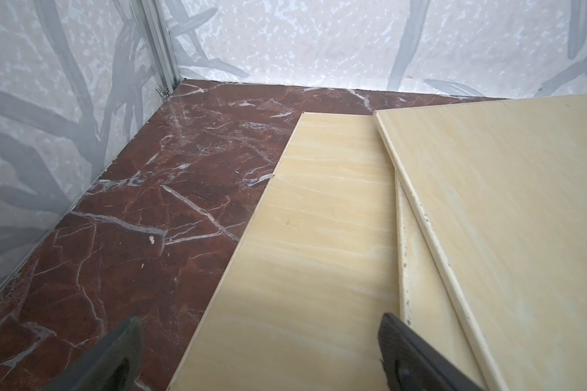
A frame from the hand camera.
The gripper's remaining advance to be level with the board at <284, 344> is 3 centimeters.
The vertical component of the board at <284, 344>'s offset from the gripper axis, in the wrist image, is 6 centimeters down.
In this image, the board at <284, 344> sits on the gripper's right.
